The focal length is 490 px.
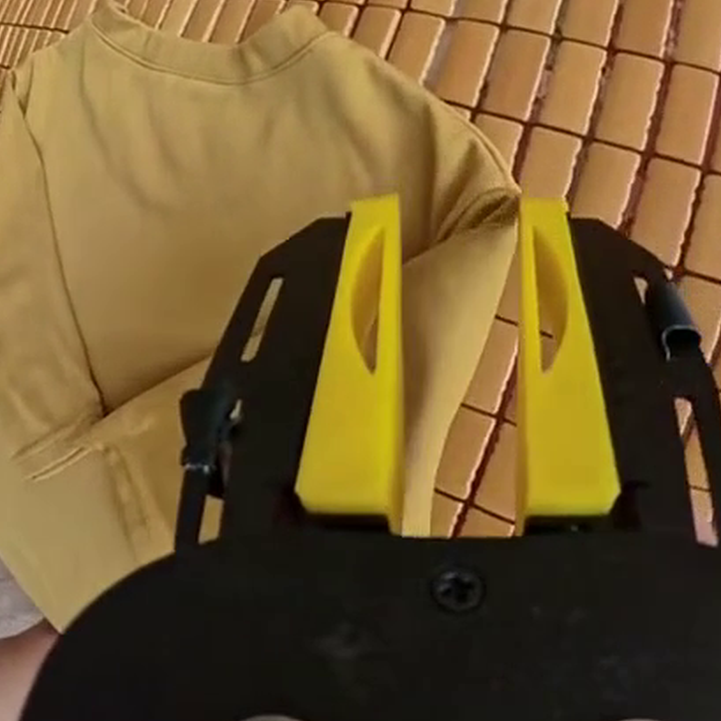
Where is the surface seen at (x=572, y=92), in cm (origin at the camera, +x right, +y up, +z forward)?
(8.2, 10.2, 16.0)

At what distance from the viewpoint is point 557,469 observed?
66 mm

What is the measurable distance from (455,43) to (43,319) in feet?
1.079

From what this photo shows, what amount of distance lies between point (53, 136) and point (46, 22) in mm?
119

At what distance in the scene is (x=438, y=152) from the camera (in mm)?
183

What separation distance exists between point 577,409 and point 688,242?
0.128 m

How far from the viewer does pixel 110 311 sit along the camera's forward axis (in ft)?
0.965

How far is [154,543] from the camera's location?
299 mm

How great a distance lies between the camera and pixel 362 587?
0.056 metres

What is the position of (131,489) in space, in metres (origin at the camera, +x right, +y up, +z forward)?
(-0.141, -0.085, 0.300)

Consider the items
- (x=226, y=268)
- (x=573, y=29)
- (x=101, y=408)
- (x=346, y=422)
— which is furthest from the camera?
(x=101, y=408)

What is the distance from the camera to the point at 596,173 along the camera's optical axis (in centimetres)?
16.2

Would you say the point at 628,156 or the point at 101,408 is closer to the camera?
the point at 628,156

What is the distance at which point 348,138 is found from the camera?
206 mm

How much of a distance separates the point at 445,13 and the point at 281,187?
0.370ft

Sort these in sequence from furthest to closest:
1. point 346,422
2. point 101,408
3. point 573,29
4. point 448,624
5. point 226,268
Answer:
1. point 101,408
2. point 226,268
3. point 573,29
4. point 346,422
5. point 448,624

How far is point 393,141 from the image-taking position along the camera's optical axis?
0.196 metres

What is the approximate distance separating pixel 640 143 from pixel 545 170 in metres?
0.039

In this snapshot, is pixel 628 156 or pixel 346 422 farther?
pixel 628 156

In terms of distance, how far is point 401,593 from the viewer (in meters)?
0.054

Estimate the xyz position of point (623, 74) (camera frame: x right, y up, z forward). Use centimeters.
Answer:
(10.0, 10.6, 14.9)

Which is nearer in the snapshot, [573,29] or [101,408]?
[573,29]

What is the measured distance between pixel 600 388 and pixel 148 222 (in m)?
0.269
